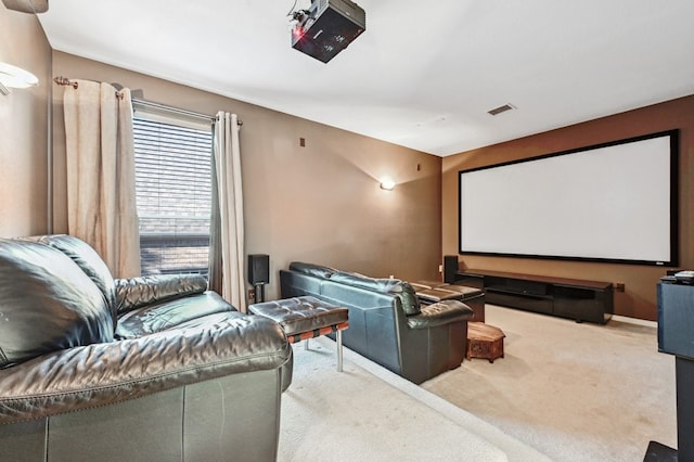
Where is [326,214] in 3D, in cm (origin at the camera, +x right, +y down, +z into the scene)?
(-27, -23, 407)

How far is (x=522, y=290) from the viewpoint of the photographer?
4.15 metres

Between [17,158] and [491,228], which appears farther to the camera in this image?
[491,228]

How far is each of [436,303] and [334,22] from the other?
218cm

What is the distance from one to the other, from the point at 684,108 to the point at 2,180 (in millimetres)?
6011

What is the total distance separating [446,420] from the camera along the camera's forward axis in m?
1.57

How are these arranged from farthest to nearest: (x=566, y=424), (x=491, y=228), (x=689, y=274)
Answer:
1. (x=491, y=228)
2. (x=566, y=424)
3. (x=689, y=274)

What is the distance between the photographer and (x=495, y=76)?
2.83 meters

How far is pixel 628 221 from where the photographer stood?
3623 millimetres

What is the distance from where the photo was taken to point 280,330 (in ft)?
3.53

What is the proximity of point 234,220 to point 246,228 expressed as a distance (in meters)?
0.28

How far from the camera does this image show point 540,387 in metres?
2.16

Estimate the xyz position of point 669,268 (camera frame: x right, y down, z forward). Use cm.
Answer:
(365, 42, 337)

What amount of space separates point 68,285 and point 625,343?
436cm

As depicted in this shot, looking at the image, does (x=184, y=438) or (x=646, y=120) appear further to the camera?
(x=646, y=120)

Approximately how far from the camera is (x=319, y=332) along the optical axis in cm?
196

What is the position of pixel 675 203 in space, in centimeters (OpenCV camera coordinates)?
(366, -31, 332)

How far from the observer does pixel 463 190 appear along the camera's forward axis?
538 cm

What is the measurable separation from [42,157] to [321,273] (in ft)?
7.75

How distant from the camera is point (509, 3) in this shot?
193cm

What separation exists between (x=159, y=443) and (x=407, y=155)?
4.98m

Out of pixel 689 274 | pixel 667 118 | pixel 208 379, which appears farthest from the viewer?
pixel 667 118

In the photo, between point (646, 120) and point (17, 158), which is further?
point (646, 120)
